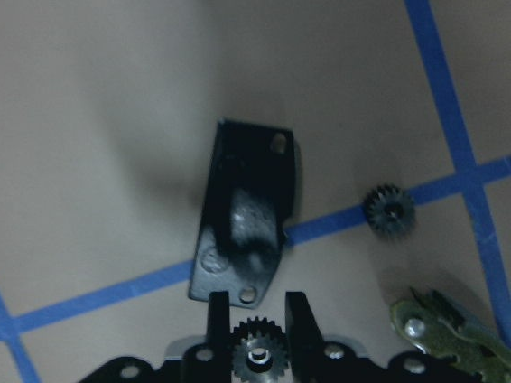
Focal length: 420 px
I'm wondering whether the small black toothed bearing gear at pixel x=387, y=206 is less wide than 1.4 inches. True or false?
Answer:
true
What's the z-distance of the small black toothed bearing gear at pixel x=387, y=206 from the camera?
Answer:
Around 7.5 inches.
